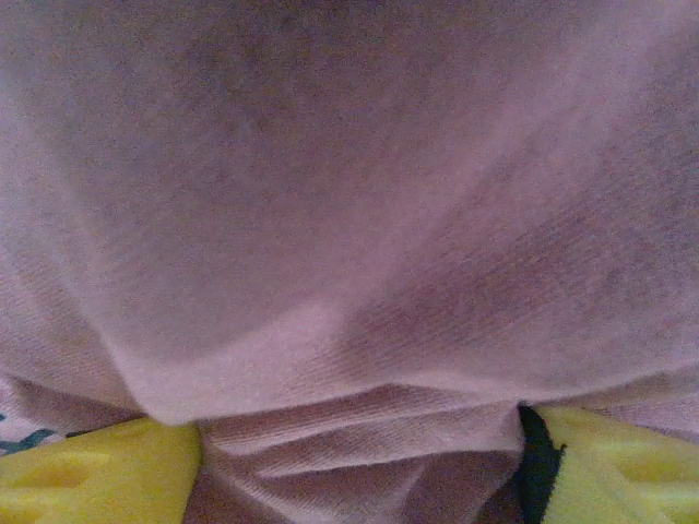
please estimate depth for pixel (203, 498) Approx. 3.3 inches
How much distance separates the camera from pixel (500, 300)? Approx. 2.4 inches
Give me the depth of pixel (166, 474). Approx. 3.1 inches
Could you work out the distance between pixel (418, 471) and pixel (470, 457)? Approx. 0.5 inches
